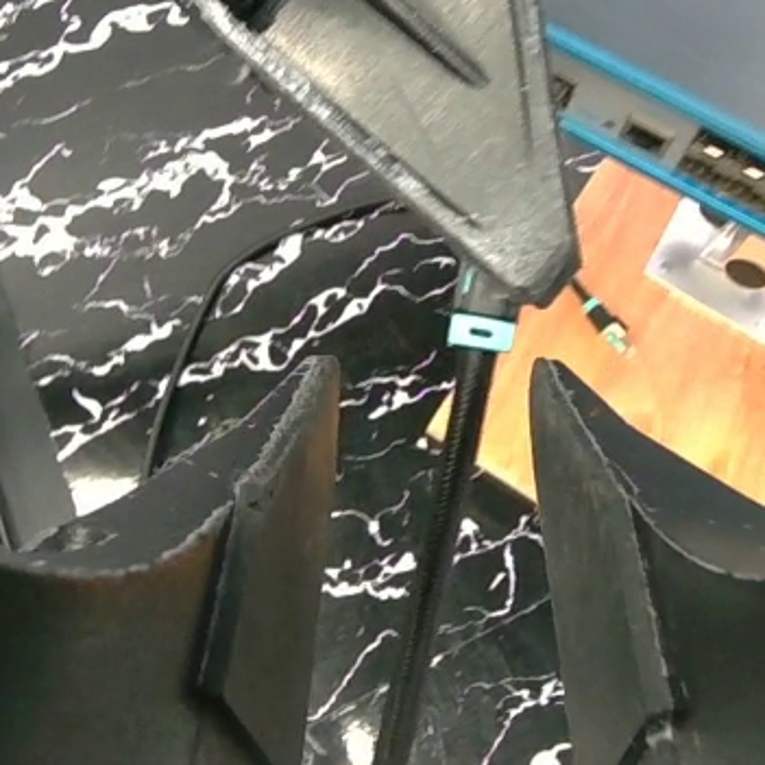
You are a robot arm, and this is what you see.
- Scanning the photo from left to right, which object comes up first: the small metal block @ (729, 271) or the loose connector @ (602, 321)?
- the loose connector
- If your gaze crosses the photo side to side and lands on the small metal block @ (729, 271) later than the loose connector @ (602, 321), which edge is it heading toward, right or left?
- right
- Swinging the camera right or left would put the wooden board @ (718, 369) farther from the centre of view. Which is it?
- left
